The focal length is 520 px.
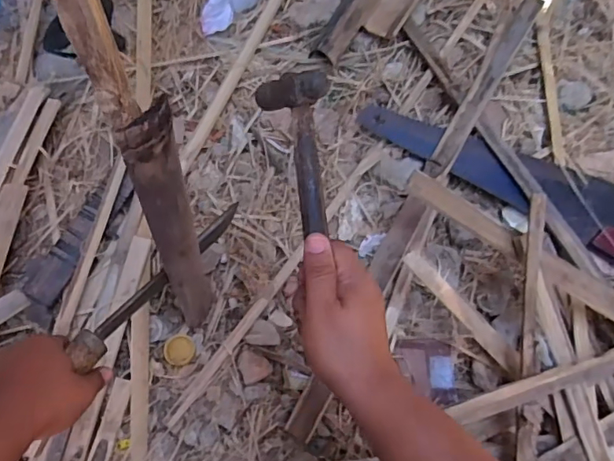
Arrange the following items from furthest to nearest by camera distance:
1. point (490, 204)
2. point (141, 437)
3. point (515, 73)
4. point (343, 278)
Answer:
point (515, 73) → point (490, 204) → point (141, 437) → point (343, 278)

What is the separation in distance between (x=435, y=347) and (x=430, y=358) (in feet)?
0.053

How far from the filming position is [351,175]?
2.468 ft

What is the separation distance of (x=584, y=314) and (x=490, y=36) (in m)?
0.446

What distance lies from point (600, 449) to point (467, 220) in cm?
29.4

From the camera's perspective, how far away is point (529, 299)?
58.9 cm

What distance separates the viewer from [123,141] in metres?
0.326

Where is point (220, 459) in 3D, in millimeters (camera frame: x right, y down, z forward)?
(-106, 278, 608)

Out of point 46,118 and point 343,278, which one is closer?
point 343,278

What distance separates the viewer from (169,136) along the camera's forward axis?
360mm

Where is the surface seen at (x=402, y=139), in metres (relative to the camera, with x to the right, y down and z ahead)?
(0.132, -0.128, 0.755)

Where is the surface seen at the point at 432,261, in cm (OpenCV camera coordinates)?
(16.5, 4.3, 71.2)

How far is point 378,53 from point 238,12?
0.742 feet

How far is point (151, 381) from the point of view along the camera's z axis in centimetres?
62.5

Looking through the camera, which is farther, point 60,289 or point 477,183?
point 477,183

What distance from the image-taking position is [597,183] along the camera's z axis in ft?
2.452

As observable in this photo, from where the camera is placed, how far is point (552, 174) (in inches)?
29.51

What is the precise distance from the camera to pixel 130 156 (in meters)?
0.340

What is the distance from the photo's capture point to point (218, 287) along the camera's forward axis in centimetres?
69.1

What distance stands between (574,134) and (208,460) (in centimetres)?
68.5

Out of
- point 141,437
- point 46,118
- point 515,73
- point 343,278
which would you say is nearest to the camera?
point 343,278

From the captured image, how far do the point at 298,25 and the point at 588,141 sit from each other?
0.467m

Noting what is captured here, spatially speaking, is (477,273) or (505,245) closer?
(505,245)
